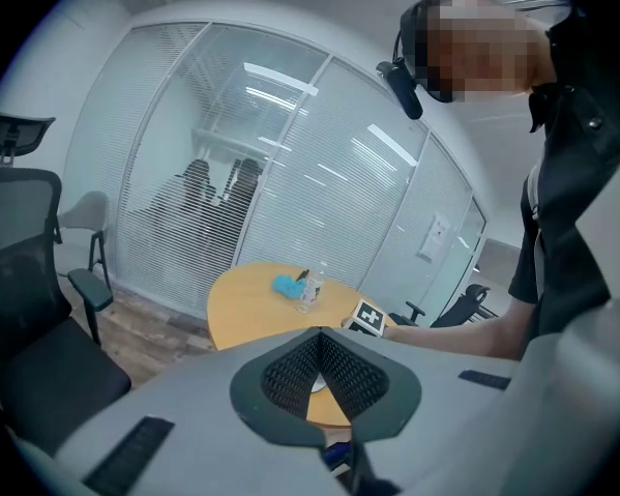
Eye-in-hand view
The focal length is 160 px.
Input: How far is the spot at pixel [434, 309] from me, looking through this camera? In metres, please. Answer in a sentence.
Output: Along the camera's viewing axis, the spot at pixel [434, 309] is 1.874 m out.
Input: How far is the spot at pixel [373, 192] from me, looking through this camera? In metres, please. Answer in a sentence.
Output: Along the camera's viewing axis, the spot at pixel [373, 192] is 1.139 m out.
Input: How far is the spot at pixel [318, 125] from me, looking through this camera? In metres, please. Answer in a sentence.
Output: Along the camera's viewing axis, the spot at pixel [318, 125] is 0.920 m out.
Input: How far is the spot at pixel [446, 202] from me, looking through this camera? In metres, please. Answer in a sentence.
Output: Along the camera's viewing axis, the spot at pixel [446, 202] is 1.347 m out.
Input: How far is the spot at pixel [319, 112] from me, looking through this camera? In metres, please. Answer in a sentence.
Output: Along the camera's viewing axis, the spot at pixel [319, 112] is 0.890 m out.
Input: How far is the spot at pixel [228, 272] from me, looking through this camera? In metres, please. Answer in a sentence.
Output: Along the camera's viewing axis, the spot at pixel [228, 272] is 0.690 m out.
